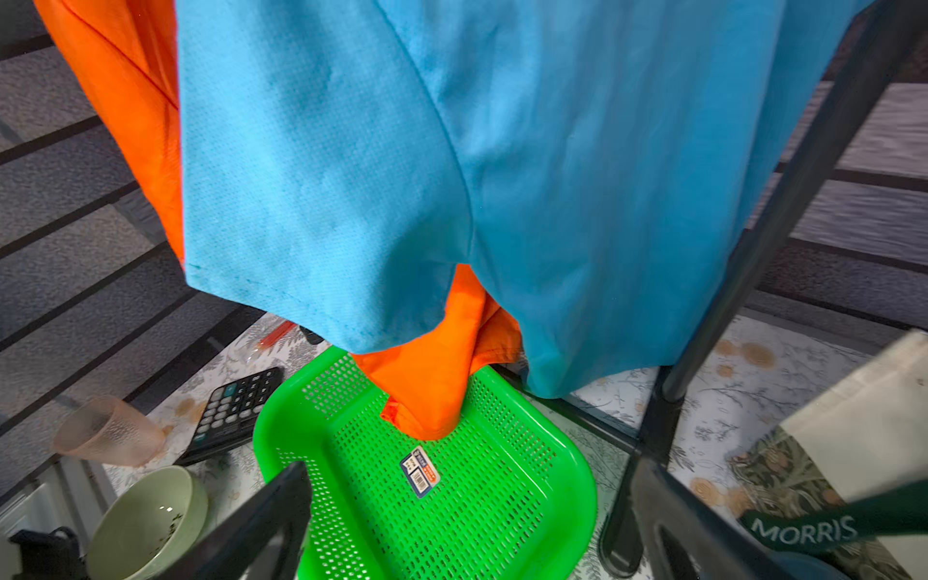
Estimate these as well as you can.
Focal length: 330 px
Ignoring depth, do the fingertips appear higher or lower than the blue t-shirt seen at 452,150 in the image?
Lower.
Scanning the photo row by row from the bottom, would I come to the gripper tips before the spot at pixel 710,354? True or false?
True.
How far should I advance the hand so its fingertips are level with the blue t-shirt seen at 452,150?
7.9cm.
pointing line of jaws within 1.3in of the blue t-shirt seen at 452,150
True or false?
False.
